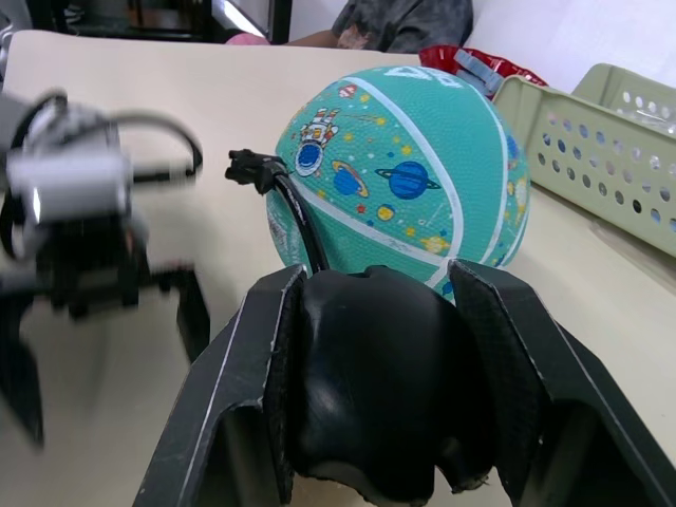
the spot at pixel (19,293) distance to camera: 186 mm
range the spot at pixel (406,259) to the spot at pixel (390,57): 708 mm
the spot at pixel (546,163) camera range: 465 mm
